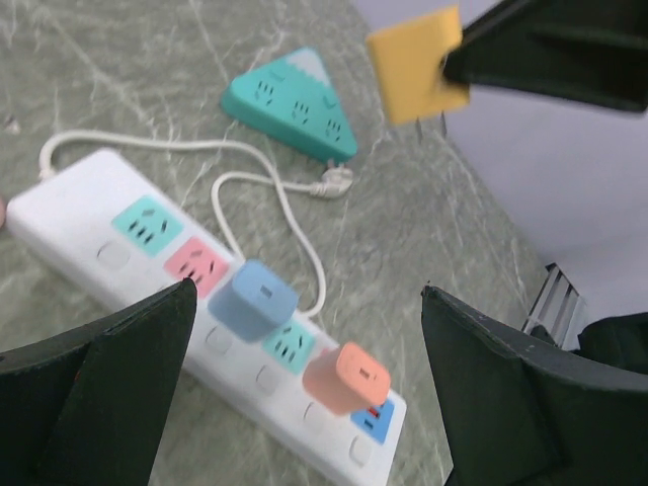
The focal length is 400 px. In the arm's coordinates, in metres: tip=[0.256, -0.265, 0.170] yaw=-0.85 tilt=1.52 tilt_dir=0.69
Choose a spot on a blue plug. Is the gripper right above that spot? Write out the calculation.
Blue plug: pixel (255, 304)
Going straight down, the gripper lands at: (178, 389)
Error right in the image ≈ 0.015 m
Error up in the image ≈ 0.036 m
Image right, in the arm's axes = (cos(yaw), sin(yaw)) = (cos(-0.85), sin(-0.85)) = (0.660, -0.751)
Image up, in the arm's axes = (-sin(yaw), cos(yaw)) = (0.751, 0.660)
Move = error right × image right + error up × image up = 0.015 × (0.660, -0.751) + 0.036 × (0.751, 0.660) = (0.037, 0.012) m
New position = tip + move = (0.256, -0.265) + (0.037, 0.012) = (0.293, -0.253) m
Length of the move = √(0.037² + 0.012²) = 0.039 m
Lined up (within 0.02 m)? 0.039 ≥ 0.02, so no
